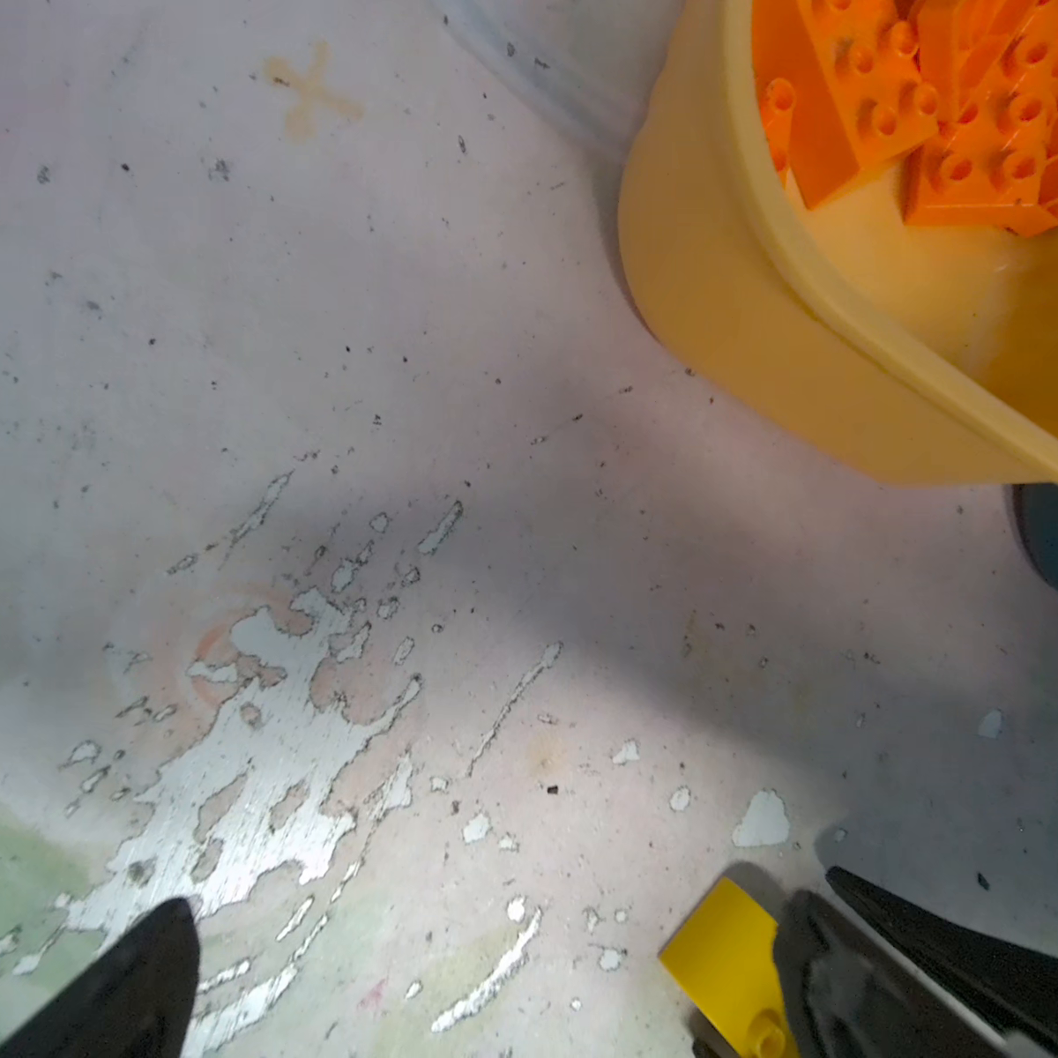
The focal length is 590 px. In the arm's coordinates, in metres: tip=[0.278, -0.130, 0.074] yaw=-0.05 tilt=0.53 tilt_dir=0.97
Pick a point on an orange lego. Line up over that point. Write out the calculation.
Orange lego: at (838, 46)
Spot straight below the gripper: (407, 773)
Gap right in the picture: about 0.114 m
Gap up in the picture: about 0.184 m
Picture right, in the arm's axes = (cos(yaw), sin(yaw)) = (cos(-0.05), sin(-0.05)) = (0.999, -0.050)
Picture up, in the arm's axes = (-sin(yaw), cos(yaw)) = (0.050, 0.999)
Move = gap right * picture right + gap up * picture up = 0.114 * (0.999, -0.050) + 0.184 * (0.050, 0.999) = (0.123, 0.178) m
Goal = tip + move = (0.278, -0.130) + (0.123, 0.178) = (0.401, 0.048) m
Distance to move = sqrt(0.123^2 + 0.178^2) = 0.216 m
Lined up already (within 0.02 m)? 0.216 >= 0.02, so no
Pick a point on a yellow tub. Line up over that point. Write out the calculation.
Yellow tub: at (891, 343)
Spot straight below the gripper: (407, 773)
Gap right in the picture: about 0.081 m
Gap up in the picture: about 0.091 m
Picture right, in the arm's axes = (cos(yaw), sin(yaw)) = (cos(-0.05), sin(-0.05)) = (0.999, -0.050)
Picture up, in the arm's axes = (-sin(yaw), cos(yaw)) = (0.050, 0.999)
Move = gap right * picture right + gap up * picture up = 0.081 * (0.999, -0.050) + 0.091 * (0.050, 0.999) = (0.085, 0.087) m
Goal = tip + move = (0.278, -0.130) + (0.085, 0.087) = (0.363, -0.043) m
Distance to move = sqrt(0.085^2 + 0.087^2) = 0.122 m
Lined up already (within 0.02 m)? 0.122 >= 0.02, so no
